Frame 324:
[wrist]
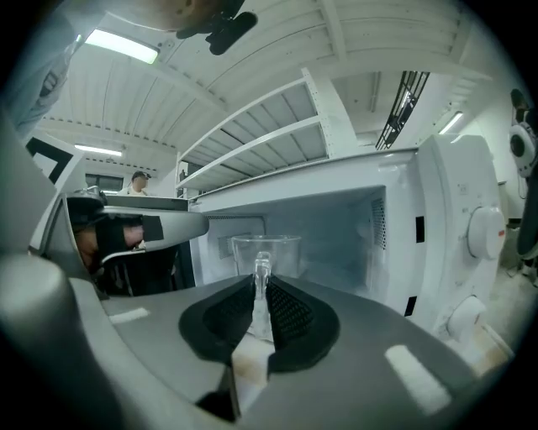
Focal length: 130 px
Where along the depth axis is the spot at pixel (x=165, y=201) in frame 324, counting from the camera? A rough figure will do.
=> 18 cm
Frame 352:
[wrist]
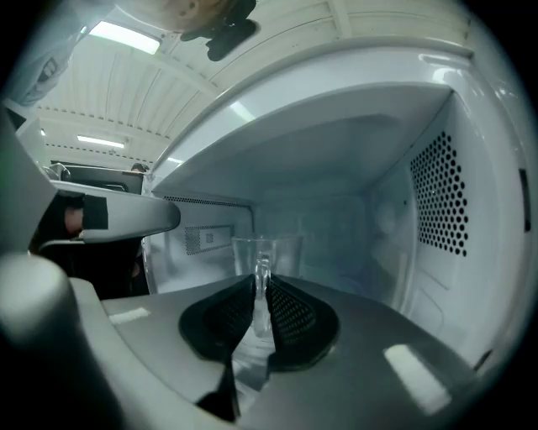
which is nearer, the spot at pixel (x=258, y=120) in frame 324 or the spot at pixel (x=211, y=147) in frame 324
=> the spot at pixel (x=258, y=120) in frame 324
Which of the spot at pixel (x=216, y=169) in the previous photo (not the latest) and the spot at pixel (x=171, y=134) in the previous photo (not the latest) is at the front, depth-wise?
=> the spot at pixel (x=216, y=169) in the previous photo (not the latest)
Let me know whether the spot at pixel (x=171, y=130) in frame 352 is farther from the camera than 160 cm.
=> yes
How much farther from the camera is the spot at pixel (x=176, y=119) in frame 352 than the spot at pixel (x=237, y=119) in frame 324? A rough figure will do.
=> 86 cm
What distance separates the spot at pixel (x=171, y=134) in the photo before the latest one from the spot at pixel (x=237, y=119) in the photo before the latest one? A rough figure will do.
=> 228 cm
